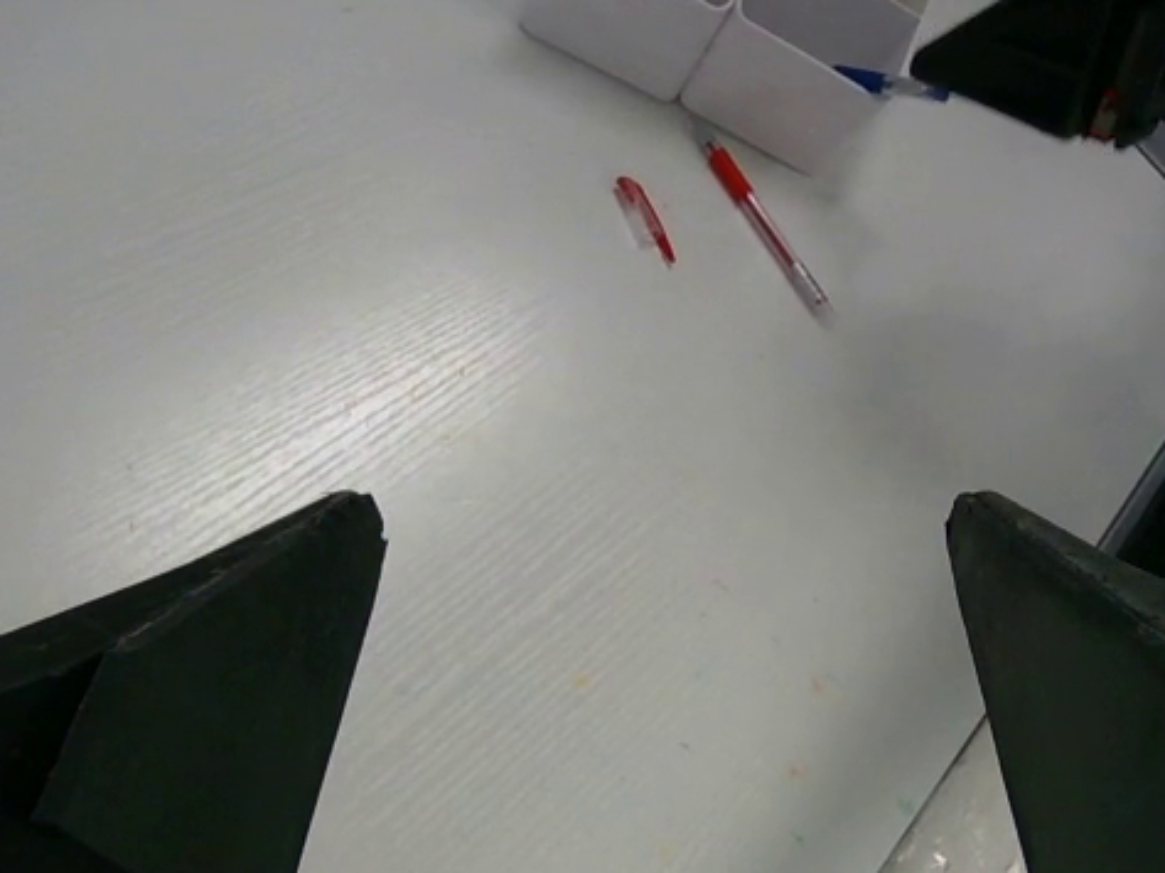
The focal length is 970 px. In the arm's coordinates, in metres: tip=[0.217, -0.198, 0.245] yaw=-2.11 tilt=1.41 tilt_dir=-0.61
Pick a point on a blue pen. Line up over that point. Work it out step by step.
Blue pen: at (886, 84)
Where the gripper would land: (424, 751)
Error right in the image ≈ 0.174 m
Error up in the image ≈ 0.320 m
Image right, in the arm's axes = (cos(yaw), sin(yaw)) = (cos(-2.11), sin(-2.11)) = (-0.513, -0.858)
Image up, in the arm's axes = (-sin(yaw), cos(yaw)) = (0.858, -0.513)
Move = error right × image right + error up × image up = 0.174 × (-0.513, -0.858) + 0.320 × (0.858, -0.513) = (0.185, -0.313) m
Goal = tip + move = (0.217, -0.198) + (0.185, -0.313) = (0.402, -0.511) m
Distance to move = √(0.185² + (-0.313)²) = 0.364 m
Already lined up (within 0.02 m)? 0.364 ≥ 0.02, so no
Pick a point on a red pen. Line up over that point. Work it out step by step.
Red pen: at (723, 163)
Where the gripper would land: (424, 751)
Error right in the image ≈ 0.113 m
Error up in the image ≈ 0.303 m
Image right, in the arm's axes = (cos(yaw), sin(yaw)) = (cos(-2.11), sin(-2.11)) = (-0.513, -0.858)
Image up, in the arm's axes = (-sin(yaw), cos(yaw)) = (0.858, -0.513)
Move = error right × image right + error up × image up = 0.113 × (-0.513, -0.858) + 0.303 × (0.858, -0.513) = (0.202, -0.252) m
Goal = tip + move = (0.217, -0.198) + (0.202, -0.252) = (0.419, -0.450) m
Distance to move = √(0.202² + (-0.252)²) = 0.323 m
Already lined up (within 0.02 m)? 0.323 ≥ 0.02, so no
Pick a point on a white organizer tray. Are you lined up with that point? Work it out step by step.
White organizer tray: at (782, 102)
Where the gripper would land: (424, 751)
Error right in the image ≈ 0.132 m
Error up in the image ≈ 0.323 m
Image right, in the arm's axes = (cos(yaw), sin(yaw)) = (cos(-2.11), sin(-2.11)) = (-0.513, -0.858)
Image up, in the arm's axes = (-sin(yaw), cos(yaw)) = (0.858, -0.513)
Move = error right × image right + error up × image up = 0.132 × (-0.513, -0.858) + 0.323 × (0.858, -0.513) = (0.209, -0.279) m
Goal = tip + move = (0.217, -0.198) + (0.209, -0.279) = (0.426, -0.477) m
Distance to move = √(0.209² + (-0.279)²) = 0.349 m
Lined up (within 0.02 m)? 0.349 ≥ 0.02, so no
